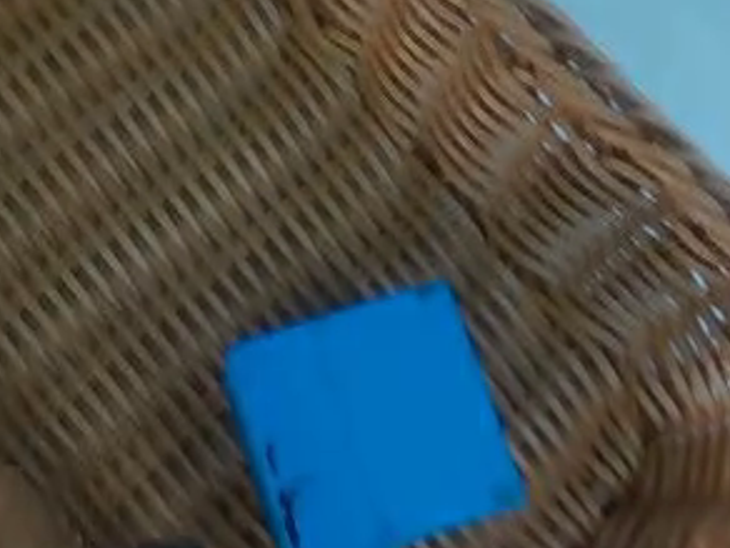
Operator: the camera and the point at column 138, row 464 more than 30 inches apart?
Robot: no
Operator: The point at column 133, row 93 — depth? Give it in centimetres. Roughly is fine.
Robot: approx. 38 centimetres
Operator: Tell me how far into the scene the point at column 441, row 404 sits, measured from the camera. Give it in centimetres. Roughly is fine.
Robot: approx. 32 centimetres
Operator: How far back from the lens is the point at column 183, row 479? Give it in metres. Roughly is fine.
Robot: approx. 0.36 metres
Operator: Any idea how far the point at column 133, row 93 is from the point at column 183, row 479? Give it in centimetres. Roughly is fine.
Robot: approx. 10 centimetres
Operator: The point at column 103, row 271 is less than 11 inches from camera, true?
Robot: no
